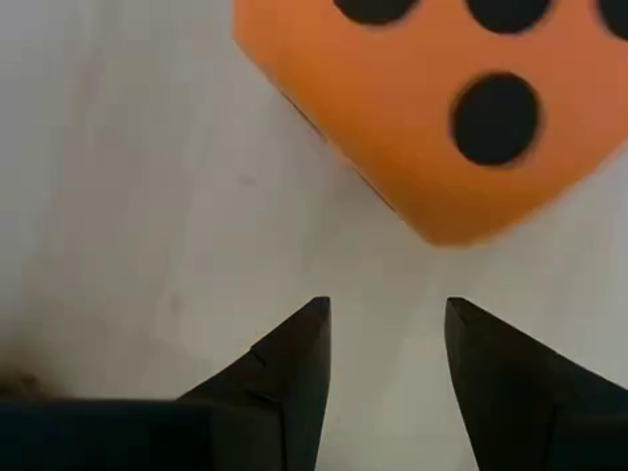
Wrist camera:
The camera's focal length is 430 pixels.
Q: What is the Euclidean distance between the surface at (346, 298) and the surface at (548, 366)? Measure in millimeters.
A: about 129 mm
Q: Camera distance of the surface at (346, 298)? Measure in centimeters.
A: about 19.4 cm
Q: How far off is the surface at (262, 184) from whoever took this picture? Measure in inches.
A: about 7.3 in
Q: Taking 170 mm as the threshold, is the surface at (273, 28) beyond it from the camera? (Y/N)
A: N
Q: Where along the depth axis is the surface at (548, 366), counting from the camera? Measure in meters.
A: about 0.068 m
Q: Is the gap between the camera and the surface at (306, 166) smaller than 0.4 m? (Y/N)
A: Y
